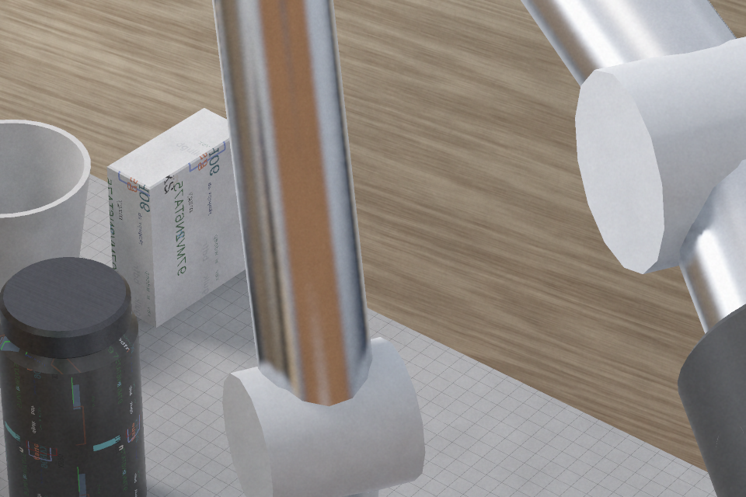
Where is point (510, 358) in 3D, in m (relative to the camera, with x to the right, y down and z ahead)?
(0.082, 0.066, 1.925)

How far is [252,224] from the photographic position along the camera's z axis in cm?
129.1

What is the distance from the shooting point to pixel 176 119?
1.968m

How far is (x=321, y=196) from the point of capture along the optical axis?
1281 mm

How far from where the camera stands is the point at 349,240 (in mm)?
1297

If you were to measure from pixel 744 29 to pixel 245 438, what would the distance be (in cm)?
49.2

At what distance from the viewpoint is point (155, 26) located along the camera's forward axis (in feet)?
6.352

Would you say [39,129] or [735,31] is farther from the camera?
[735,31]

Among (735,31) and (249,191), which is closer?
(249,191)

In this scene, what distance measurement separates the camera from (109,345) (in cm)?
138.2

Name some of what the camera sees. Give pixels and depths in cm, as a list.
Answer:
- jar (71,382): 138.0 cm

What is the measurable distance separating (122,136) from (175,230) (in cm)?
46.3

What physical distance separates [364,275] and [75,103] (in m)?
0.216

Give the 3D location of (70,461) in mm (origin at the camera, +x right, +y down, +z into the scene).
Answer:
(-132, 93, 1407)

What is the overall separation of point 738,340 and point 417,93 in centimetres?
97.2

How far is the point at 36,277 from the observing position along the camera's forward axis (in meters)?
1.400

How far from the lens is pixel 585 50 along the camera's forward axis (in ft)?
3.200

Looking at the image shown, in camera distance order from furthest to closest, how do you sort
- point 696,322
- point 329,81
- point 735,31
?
point 696,322 > point 735,31 > point 329,81
